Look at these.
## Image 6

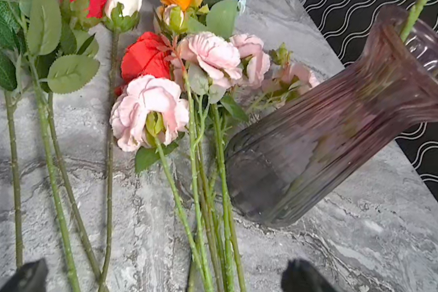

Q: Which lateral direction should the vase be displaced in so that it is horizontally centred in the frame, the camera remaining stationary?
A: left
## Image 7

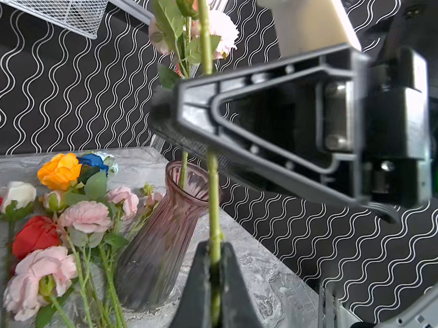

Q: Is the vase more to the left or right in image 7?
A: left
